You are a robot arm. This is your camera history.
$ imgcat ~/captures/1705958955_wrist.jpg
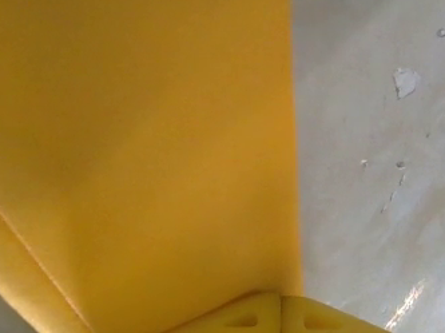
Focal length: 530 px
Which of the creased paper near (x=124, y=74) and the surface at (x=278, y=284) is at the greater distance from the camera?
surface at (x=278, y=284)
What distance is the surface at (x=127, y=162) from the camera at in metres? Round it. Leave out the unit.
0.07
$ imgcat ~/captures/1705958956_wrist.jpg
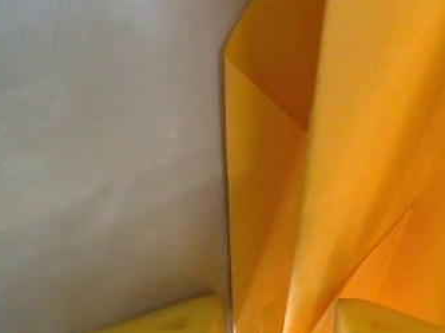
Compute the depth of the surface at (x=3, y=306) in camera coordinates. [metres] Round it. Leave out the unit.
0.07
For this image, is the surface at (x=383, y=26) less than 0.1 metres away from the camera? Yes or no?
yes
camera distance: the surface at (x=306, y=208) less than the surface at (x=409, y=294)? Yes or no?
yes
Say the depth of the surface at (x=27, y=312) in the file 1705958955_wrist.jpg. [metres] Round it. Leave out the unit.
0.07
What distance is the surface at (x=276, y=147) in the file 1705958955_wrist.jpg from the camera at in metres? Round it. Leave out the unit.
0.09
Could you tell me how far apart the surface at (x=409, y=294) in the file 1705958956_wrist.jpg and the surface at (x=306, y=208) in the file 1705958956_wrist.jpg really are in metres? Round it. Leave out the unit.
0.04
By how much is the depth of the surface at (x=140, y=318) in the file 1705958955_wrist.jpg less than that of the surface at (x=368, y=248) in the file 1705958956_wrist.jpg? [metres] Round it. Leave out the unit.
0.02
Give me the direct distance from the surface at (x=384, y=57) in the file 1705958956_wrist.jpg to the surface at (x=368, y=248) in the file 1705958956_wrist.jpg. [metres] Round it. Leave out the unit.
0.04
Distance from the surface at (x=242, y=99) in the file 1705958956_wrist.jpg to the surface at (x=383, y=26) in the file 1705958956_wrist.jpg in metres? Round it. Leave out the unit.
0.02
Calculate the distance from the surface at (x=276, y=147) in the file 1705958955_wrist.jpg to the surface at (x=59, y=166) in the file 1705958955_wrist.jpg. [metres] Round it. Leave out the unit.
0.03
